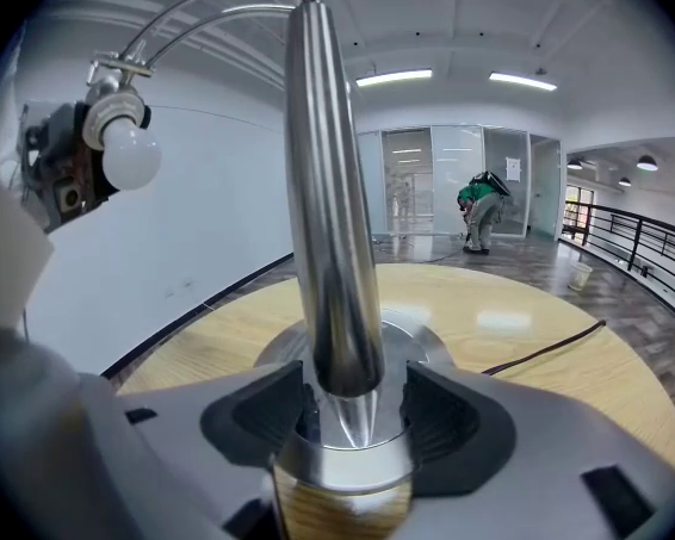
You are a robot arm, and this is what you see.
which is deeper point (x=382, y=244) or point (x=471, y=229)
Point (x=382, y=244).
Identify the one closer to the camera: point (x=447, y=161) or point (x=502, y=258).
Point (x=502, y=258).
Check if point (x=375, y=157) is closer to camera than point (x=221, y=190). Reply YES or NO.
NO.
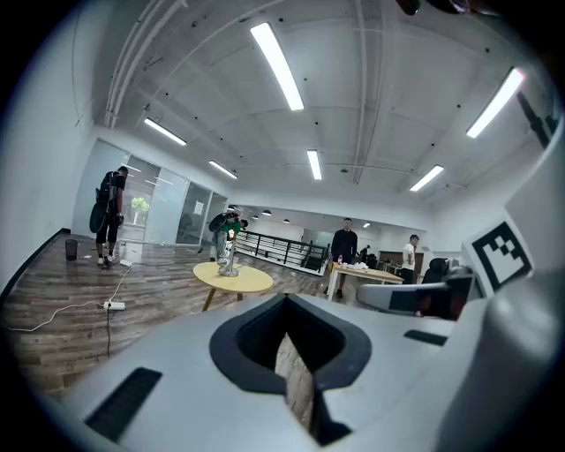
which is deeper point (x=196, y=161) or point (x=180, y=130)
Point (x=196, y=161).
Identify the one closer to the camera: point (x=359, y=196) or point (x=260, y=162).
Point (x=359, y=196).
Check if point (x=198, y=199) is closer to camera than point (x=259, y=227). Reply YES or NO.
YES.
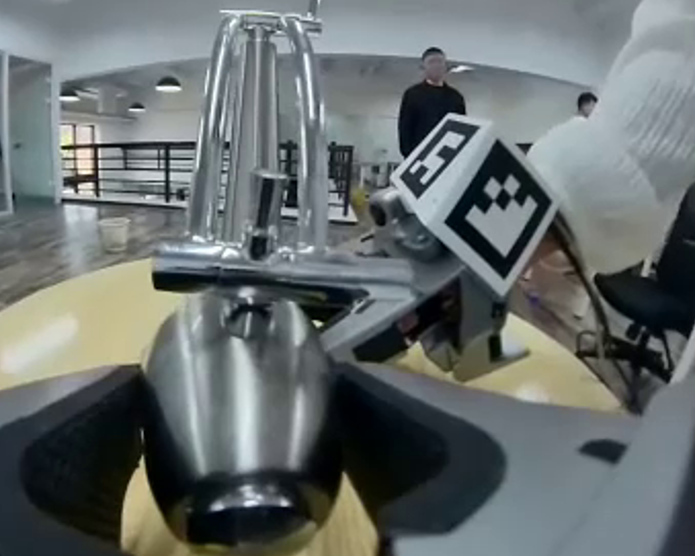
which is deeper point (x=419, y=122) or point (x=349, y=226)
Point (x=349, y=226).
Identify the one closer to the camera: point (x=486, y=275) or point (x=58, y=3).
Point (x=486, y=275).
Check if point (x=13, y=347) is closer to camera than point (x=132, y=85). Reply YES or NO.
YES.
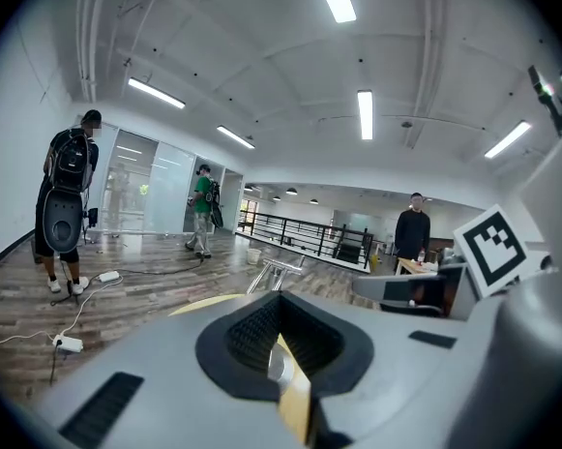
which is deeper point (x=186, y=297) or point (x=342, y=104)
Point (x=342, y=104).
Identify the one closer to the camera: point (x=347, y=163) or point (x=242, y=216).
Point (x=347, y=163).
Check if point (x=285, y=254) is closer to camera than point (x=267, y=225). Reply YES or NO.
YES.
